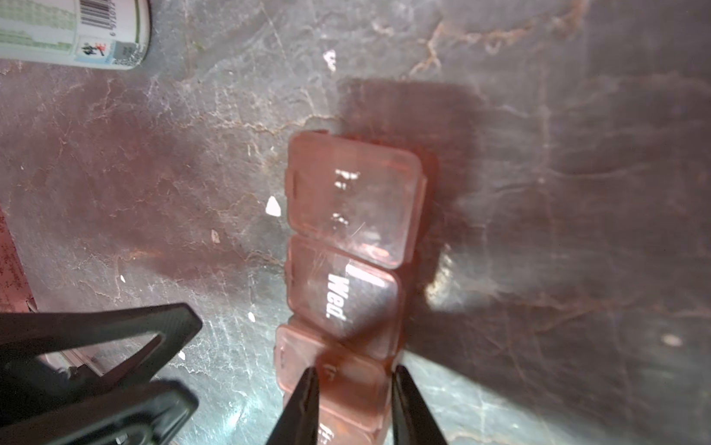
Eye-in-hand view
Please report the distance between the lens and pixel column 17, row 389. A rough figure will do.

The camera is 4 inches from pixel column 17, row 389.

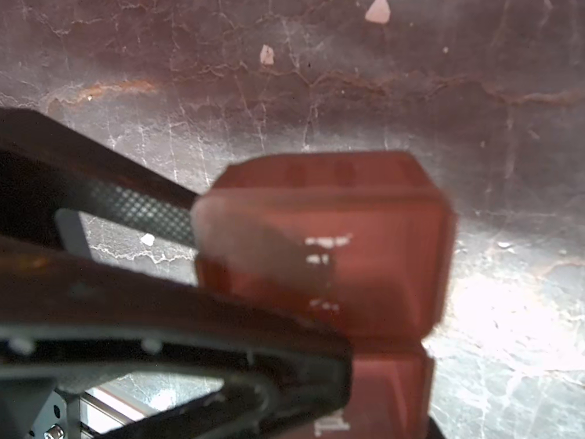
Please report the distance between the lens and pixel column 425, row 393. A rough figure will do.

The camera is 3 inches from pixel column 425, row 393.

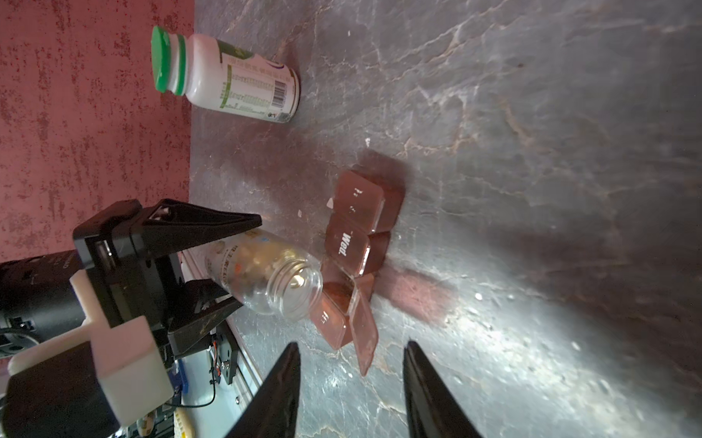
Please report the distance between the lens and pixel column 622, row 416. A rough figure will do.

The camera is 4 inches from pixel column 622, row 416.

